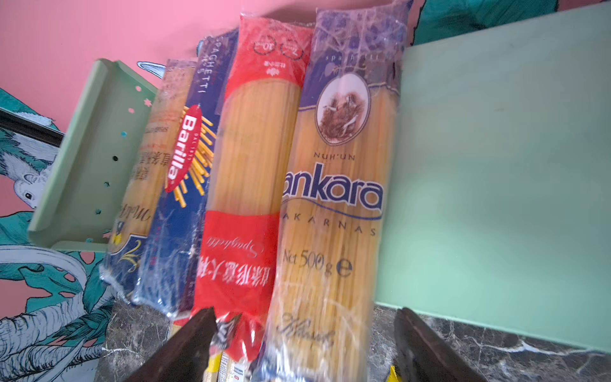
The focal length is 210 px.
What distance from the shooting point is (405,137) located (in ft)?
0.54

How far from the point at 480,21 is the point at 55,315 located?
1081 mm

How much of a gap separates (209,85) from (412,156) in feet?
0.64

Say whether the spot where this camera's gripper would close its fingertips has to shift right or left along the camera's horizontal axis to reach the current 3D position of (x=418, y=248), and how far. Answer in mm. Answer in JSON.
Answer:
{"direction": "right", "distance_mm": 78}

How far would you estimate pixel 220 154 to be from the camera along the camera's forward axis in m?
0.17

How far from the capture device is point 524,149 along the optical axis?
13.4 cm

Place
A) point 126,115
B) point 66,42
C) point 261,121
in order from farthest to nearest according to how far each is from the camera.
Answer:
1. point 66,42
2. point 126,115
3. point 261,121

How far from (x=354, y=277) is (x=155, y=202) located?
0.675 ft

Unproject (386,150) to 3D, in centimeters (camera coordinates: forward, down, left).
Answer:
(14.4, -3.0, -5.6)

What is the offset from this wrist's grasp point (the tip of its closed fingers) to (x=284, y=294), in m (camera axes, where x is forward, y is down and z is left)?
(0.036, 0.005, 0.010)

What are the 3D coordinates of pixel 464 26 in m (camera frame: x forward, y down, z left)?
(0.271, -0.203, -0.204)

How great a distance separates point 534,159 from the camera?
0.430ft

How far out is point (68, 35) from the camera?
0.32m

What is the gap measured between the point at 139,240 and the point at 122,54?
32.5 centimetres

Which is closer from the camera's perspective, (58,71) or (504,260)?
(504,260)

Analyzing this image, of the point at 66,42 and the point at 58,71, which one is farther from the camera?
the point at 58,71

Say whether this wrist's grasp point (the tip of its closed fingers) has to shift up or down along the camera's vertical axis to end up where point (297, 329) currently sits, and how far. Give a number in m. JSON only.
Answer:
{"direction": "down", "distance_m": 0.020}

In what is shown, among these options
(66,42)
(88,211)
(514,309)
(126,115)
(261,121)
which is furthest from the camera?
(66,42)

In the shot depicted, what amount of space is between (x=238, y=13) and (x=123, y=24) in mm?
171

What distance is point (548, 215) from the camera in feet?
0.40

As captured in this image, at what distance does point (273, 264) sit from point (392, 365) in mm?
344

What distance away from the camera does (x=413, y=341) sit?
2.98 inches

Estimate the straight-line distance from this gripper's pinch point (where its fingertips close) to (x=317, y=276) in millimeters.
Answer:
34

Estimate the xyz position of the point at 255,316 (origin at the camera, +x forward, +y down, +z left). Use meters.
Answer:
(0.143, 0.075, 0.032)

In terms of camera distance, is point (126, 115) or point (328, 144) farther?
point (126, 115)

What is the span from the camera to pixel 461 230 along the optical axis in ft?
0.45

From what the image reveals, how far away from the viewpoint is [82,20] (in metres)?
0.30
